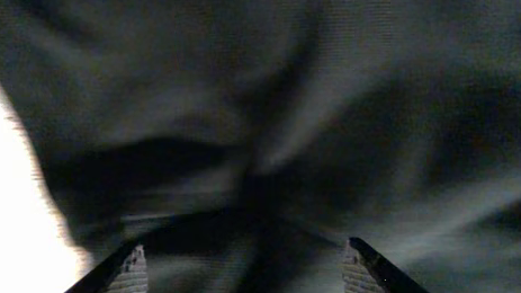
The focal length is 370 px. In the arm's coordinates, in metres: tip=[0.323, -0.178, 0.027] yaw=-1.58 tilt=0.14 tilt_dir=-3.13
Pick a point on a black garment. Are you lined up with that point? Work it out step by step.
Black garment: pixel (293, 88)
Where the gripper would land: (245, 162)
Gap right in the picture ≈ 0.015 m
Gap up in the picture ≈ 0.028 m
Picture right, in the arm's axes = (cos(yaw), sin(yaw)) = (cos(-1.58), sin(-1.58)) = (-0.009, -1.000)
Picture up, in the arm's axes = (-sin(yaw), cos(yaw)) = (1.000, -0.009)
Move = gap right × picture right + gap up × picture up = 0.015 × (-0.009, -1.000) + 0.028 × (1.000, -0.009) = (0.028, -0.015) m
New position = tip + move = (0.323, -0.178) + (0.028, -0.015) = (0.351, -0.193) m
Length of the move = √(0.028² + (-0.015)²) = 0.032 m
Lined up (within 0.02 m)? 0.032 ≥ 0.02, so no
